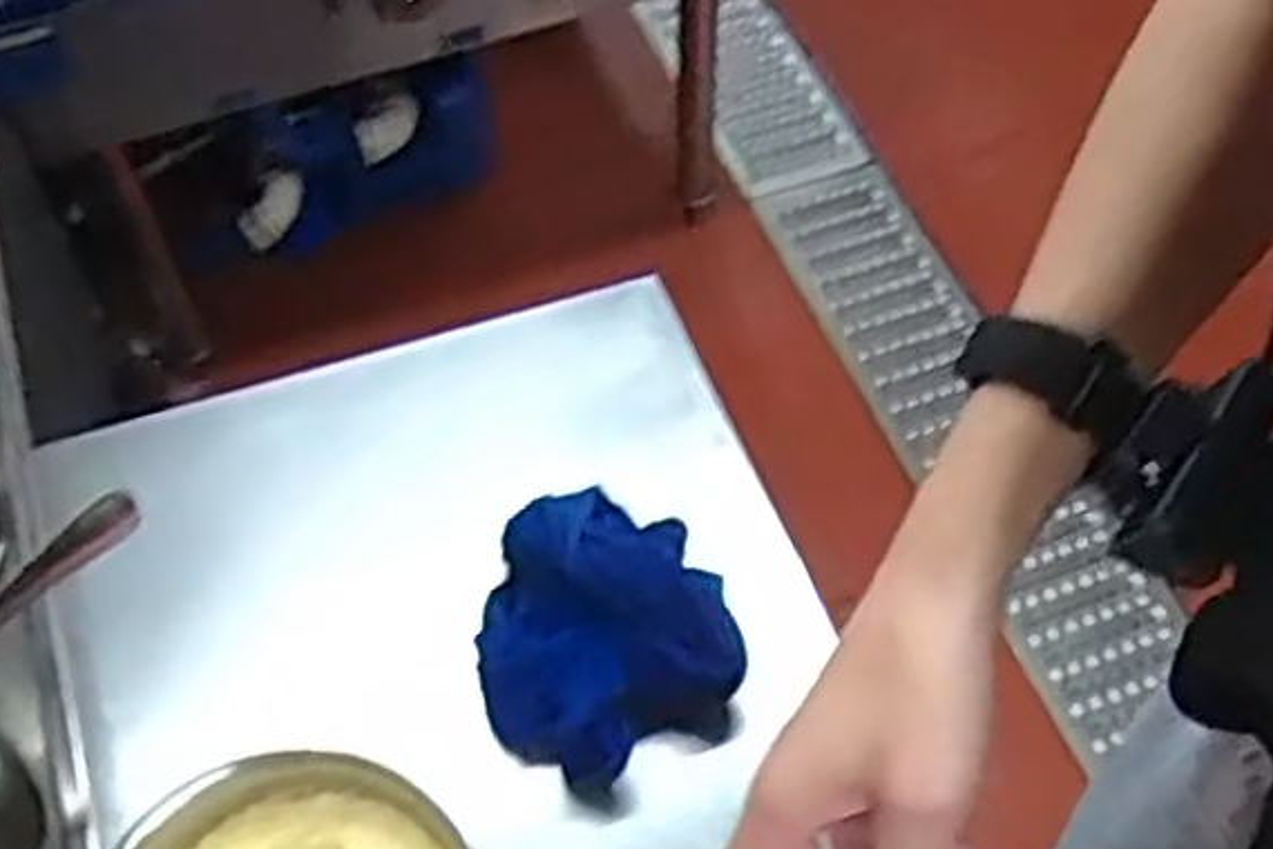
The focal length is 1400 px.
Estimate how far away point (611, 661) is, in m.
0.659
